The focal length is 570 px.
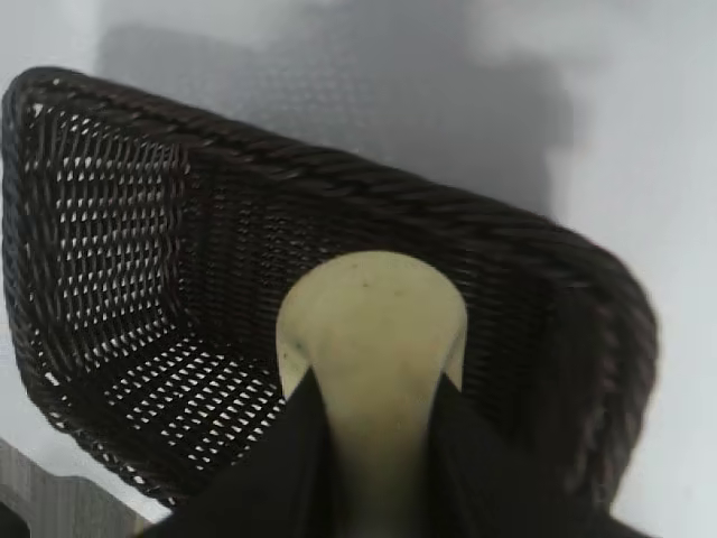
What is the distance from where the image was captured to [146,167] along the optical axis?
32.5 centimetres

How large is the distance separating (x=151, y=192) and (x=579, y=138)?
0.231 metres

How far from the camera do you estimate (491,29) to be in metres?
0.258

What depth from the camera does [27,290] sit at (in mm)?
301

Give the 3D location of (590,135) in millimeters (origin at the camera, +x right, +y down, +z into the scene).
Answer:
(98, -52, 248)

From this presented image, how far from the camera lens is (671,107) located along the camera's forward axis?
0.769 ft

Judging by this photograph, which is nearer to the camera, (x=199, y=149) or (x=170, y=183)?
(x=199, y=149)

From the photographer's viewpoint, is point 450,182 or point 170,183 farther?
point 170,183

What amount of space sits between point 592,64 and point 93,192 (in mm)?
252

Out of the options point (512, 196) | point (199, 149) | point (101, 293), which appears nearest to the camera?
point (199, 149)

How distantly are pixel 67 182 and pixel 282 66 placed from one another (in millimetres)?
125

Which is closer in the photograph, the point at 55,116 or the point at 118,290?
the point at 55,116

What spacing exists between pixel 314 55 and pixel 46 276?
18.2 centimetres

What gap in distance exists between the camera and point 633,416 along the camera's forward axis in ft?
0.534

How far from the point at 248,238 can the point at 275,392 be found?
9.0 centimetres

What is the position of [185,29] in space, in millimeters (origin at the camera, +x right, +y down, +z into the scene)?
(-100, -128, 327)

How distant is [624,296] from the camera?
0.159 meters

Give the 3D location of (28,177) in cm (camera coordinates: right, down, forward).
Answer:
(-16.1, -3.8, 28.0)

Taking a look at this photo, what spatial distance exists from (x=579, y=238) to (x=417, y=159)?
0.128m

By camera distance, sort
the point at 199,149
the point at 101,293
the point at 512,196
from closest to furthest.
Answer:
the point at 199,149 < the point at 512,196 < the point at 101,293

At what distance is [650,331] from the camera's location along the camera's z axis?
0.161m

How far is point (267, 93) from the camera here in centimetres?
31.1

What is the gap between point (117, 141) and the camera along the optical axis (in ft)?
1.002
